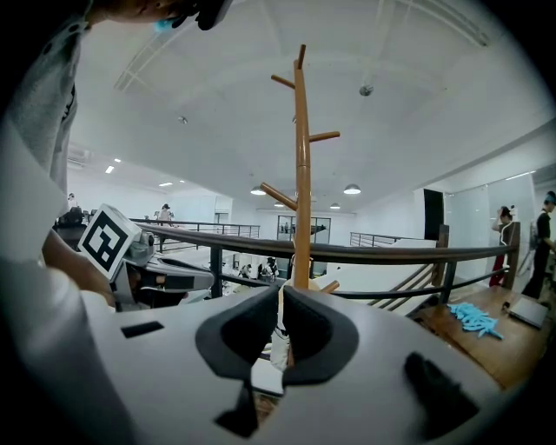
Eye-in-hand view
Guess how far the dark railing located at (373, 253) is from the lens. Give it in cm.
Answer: 51
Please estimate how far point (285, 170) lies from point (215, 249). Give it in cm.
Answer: 447
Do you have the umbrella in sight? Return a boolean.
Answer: False
